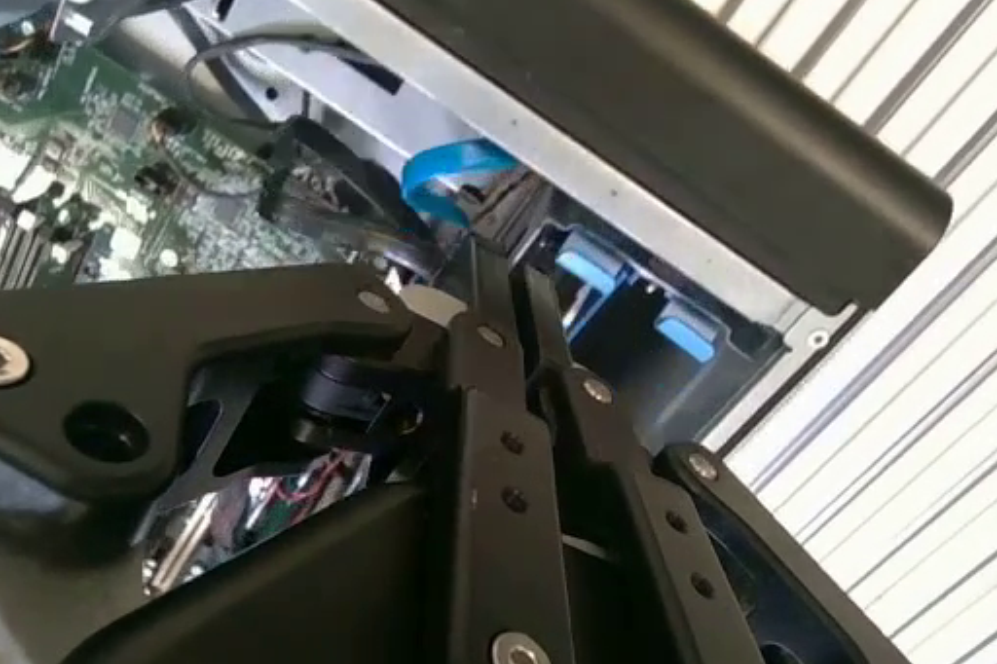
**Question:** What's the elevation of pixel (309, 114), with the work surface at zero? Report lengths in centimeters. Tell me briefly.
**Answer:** Its height is 0.0 cm.

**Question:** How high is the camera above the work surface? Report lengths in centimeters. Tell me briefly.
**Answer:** It's 33.2 cm up.

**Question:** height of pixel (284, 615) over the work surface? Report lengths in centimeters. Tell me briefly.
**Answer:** It's 28.4 cm up.

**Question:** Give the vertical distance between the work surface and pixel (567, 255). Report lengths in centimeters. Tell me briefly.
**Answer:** Its height is 14.6 cm.

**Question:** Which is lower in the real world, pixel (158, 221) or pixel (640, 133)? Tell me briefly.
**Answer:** It's pixel (158, 221).

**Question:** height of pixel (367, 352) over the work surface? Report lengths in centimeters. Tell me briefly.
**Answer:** It's 23.6 cm up.

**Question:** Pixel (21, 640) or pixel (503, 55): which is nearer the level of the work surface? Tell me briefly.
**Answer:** It's pixel (503, 55).

